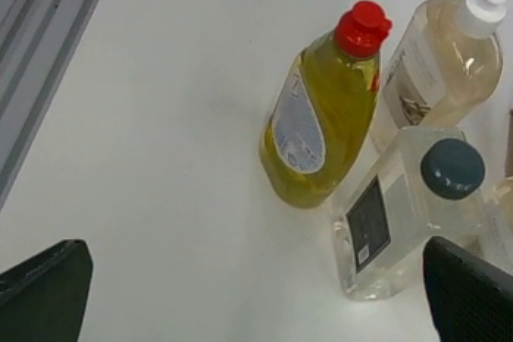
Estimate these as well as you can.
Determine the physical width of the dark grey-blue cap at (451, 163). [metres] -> 0.034
